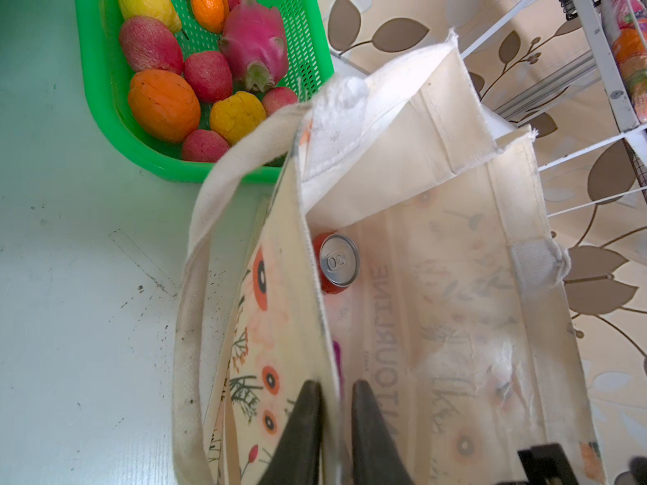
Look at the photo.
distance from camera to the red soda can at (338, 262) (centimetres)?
28.5 centimetres.
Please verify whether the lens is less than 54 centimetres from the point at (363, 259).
Yes.
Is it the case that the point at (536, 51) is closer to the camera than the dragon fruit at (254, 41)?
No.
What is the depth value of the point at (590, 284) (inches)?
23.7 inches.
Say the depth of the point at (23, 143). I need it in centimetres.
26.5 centimetres.
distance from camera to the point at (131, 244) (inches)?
11.5 inches.
